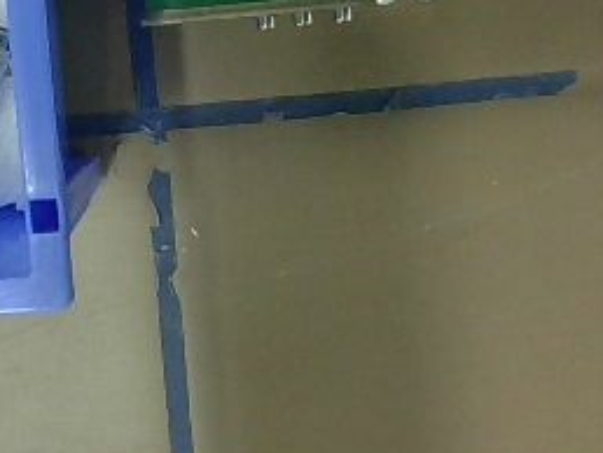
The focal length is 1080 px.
Prompt: Quick one: depth of the point at [120, 276]?
(1) 469mm (2) 315mm (3) 698mm
Response: (1) 469mm

Prompt: Camera distance of the point at [290, 283]?
(1) 478mm (2) 879mm
Response: (1) 478mm

Prompt: what depth is the point at [178, 337] at
(1) 477mm (2) 219mm
Response: (1) 477mm

Prompt: Which is nearer to the camera, would you say: the point at [43, 5] or the point at [440, 96]?
(1) the point at [43, 5] (2) the point at [440, 96]
Response: (1) the point at [43, 5]

Prompt: Checking: how far is the point at [466, 398] from my camera right now?
(1) 495mm (2) 970mm (3) 1899mm
Response: (1) 495mm

Prompt: I'm wondering how far the point at [43, 5] is from the point at [178, 337].
(1) 391mm (2) 779mm (3) 197mm
Response: (3) 197mm

